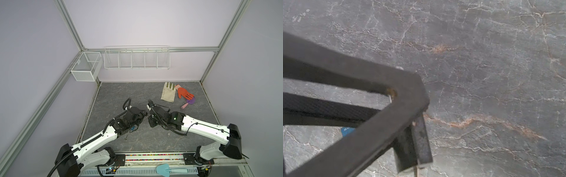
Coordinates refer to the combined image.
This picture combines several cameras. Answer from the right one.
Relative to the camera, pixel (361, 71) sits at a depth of 0.080 metres.
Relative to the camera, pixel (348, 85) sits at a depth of 0.079 metres.
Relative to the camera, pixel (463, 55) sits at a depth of 0.319 metres.
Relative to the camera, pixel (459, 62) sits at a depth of 0.316 metres.
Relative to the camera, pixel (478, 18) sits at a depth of 0.337 metres.
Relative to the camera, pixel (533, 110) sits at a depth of 0.277 metres.
